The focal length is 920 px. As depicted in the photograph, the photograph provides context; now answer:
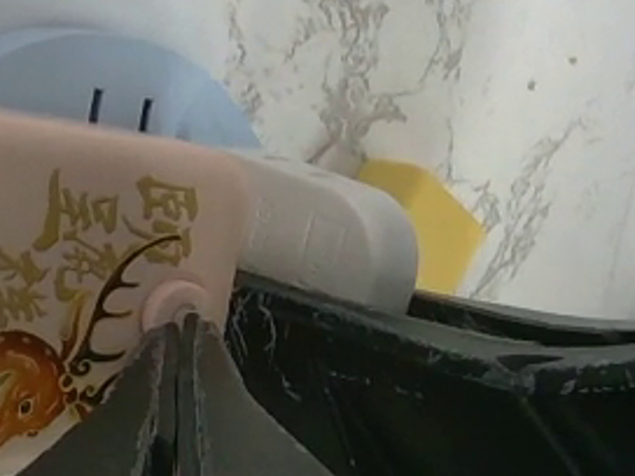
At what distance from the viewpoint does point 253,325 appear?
0.18m

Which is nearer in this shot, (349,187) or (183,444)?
(183,444)

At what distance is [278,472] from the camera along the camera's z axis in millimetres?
88

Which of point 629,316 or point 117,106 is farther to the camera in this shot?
point 629,316

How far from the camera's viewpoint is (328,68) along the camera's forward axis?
27.3 cm

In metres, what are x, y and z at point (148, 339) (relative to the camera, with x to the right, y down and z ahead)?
(-0.025, 0.015, 0.134)

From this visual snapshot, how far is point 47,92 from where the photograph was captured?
0.20 meters

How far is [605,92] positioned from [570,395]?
249 mm

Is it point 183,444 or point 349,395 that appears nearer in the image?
point 183,444

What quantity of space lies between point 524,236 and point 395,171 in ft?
0.29

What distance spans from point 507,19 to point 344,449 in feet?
0.65

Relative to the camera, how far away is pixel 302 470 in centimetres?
8.9

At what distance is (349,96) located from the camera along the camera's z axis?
0.28 m

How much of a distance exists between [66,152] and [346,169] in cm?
16.0

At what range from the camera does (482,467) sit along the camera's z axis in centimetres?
14.4

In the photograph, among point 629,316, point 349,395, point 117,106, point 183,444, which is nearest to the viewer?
point 183,444

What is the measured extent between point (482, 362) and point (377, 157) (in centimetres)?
15.8

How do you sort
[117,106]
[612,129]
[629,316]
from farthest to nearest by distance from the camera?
[629,316] > [612,129] > [117,106]

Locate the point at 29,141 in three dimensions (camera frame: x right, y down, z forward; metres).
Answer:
(-0.042, -0.014, 0.129)

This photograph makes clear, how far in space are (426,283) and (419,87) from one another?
0.212 feet

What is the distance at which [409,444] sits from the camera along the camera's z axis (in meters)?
0.15

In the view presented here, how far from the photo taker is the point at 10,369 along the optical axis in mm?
134

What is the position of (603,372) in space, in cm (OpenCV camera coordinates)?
(3.7, 1.8, 12.6)
